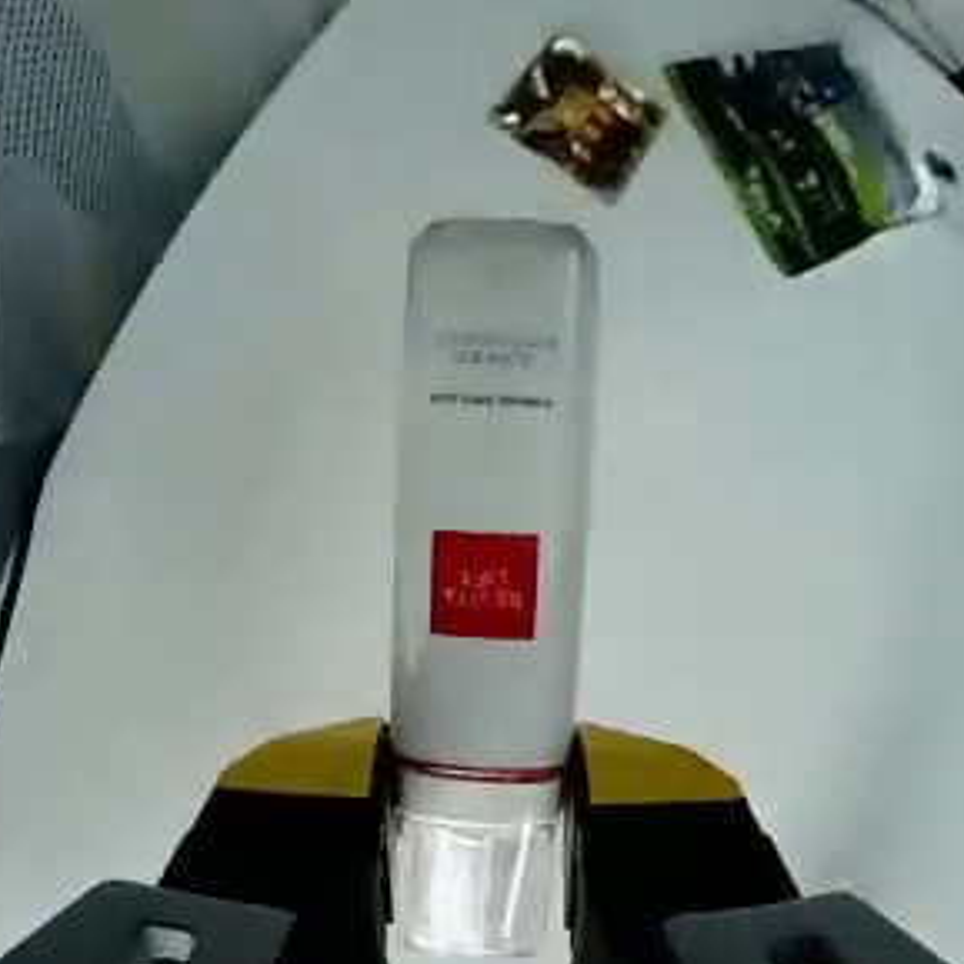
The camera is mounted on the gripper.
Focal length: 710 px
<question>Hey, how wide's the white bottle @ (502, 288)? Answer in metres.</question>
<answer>0.026 metres</answer>
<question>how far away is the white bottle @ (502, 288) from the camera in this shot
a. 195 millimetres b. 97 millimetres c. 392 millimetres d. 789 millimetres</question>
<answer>b.</answer>
